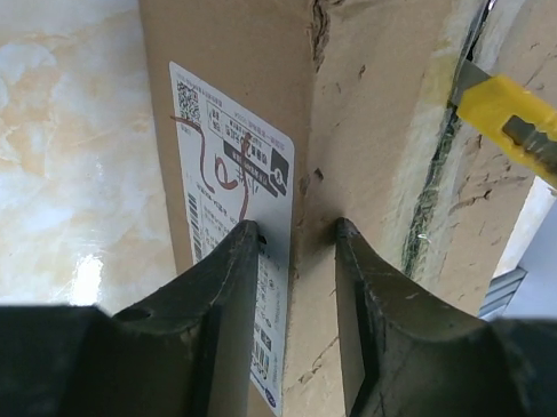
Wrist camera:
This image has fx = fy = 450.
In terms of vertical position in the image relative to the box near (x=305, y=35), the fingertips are further down.
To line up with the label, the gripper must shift left.
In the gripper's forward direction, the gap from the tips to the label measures 11 mm.
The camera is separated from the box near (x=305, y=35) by 97 mm.
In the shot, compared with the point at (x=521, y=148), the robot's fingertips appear lower.
